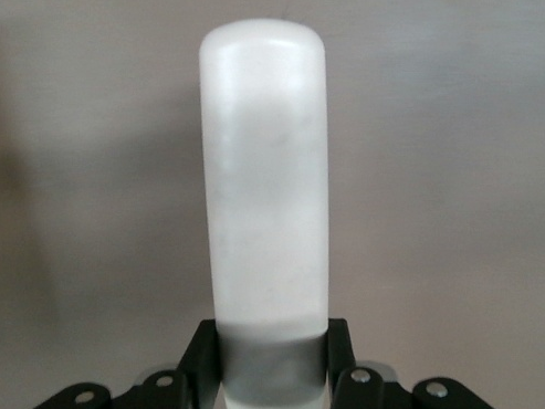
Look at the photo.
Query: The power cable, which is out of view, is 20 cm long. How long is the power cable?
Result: The power cable is 20 cm long.
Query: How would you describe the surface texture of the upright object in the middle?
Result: Smooth and plain
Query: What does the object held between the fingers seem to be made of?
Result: It seems to be made of plastic.
Query: Camera distance of the spot at (512, 236)?
Result: 28.7 cm.
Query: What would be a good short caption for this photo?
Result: White rounded cylinder in a black gripper
Query: How far off is the spot at (177, 261) from the spot at (264, 195)?
Result: 18.5 cm.
